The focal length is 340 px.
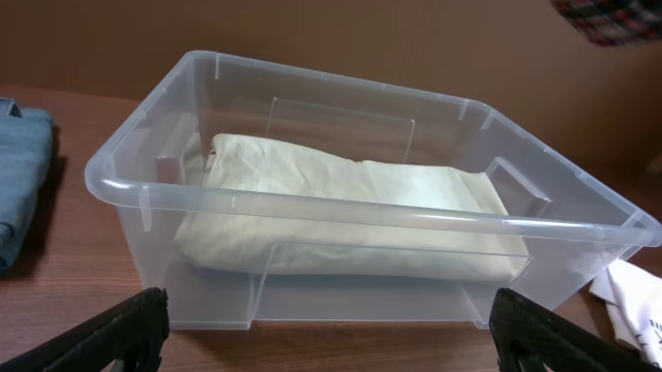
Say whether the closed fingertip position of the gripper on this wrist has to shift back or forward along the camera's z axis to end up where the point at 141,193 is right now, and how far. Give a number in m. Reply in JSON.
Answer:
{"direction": "forward", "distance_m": 0.065}

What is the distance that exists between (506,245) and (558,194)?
0.14 meters

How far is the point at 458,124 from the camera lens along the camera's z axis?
438 mm

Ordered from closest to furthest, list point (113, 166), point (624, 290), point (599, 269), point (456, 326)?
point (113, 166), point (599, 269), point (456, 326), point (624, 290)

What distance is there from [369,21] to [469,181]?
0.30 m

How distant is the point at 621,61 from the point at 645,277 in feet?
1.67

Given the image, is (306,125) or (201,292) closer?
(201,292)

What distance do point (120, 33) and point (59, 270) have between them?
0.37 m

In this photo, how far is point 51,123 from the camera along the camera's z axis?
1.265 ft

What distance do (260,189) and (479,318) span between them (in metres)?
0.23

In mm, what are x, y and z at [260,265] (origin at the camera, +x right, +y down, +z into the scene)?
(-47, 51, 218)

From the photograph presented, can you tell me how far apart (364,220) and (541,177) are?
0.806ft

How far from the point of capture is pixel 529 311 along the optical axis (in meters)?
0.08

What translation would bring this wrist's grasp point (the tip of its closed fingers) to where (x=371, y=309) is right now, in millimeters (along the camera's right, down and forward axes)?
(33, 66, 175)

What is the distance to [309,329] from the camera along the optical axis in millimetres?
264

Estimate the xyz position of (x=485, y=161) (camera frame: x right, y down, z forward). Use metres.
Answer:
(0.187, -0.030, 0.410)

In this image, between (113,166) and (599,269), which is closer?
(113,166)

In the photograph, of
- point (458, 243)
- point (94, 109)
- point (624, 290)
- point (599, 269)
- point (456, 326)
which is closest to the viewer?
point (458, 243)

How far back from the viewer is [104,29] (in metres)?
0.47

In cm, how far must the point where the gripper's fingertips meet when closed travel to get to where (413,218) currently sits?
10.8

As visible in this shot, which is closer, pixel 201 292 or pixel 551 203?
pixel 201 292

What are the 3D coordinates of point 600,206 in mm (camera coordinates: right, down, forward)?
(228, 17, 282)

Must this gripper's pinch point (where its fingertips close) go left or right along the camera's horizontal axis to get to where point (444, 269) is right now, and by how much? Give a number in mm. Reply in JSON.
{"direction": "right", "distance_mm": 81}

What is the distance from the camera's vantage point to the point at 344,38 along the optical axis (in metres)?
0.54

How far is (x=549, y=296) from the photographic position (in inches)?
11.22

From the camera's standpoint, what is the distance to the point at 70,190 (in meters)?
0.33

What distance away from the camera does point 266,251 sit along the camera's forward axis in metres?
0.21
